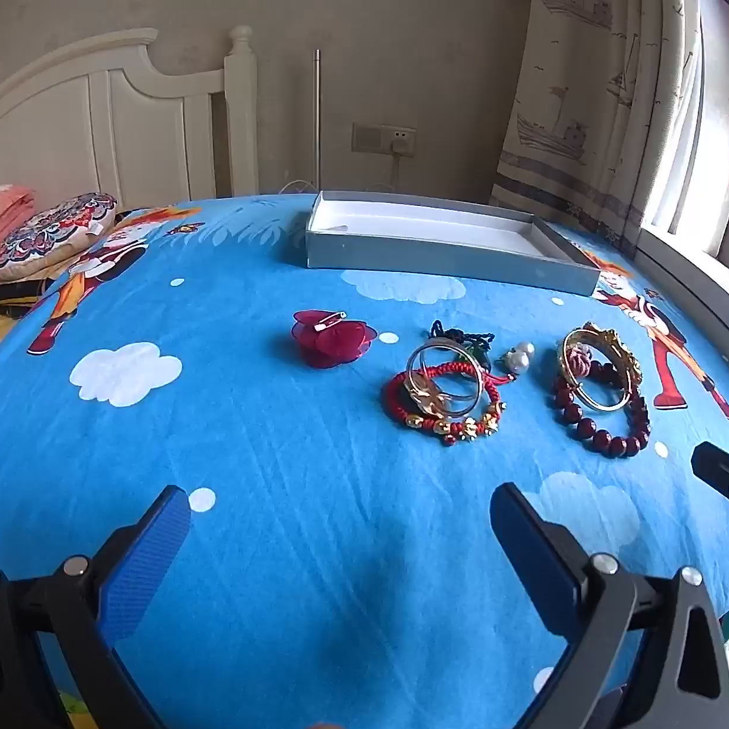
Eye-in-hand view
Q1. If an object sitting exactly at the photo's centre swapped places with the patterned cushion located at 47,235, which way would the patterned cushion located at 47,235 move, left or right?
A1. right

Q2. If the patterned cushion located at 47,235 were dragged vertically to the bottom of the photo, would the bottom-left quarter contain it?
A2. yes

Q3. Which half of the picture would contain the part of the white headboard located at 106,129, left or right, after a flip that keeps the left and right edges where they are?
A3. left

